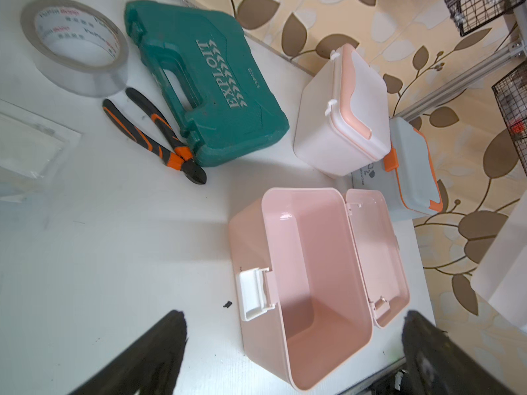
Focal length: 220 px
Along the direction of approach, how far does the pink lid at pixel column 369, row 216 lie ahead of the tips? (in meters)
about 0.321 meters

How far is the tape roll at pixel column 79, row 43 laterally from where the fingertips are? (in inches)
left 11.8 inches

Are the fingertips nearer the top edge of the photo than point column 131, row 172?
no

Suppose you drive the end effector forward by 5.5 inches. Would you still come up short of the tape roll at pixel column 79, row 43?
yes

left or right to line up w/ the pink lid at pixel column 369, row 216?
right

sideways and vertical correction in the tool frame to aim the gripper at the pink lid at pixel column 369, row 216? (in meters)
right 0.152 meters / down 0.147 meters

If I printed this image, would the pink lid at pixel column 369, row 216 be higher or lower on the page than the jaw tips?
higher

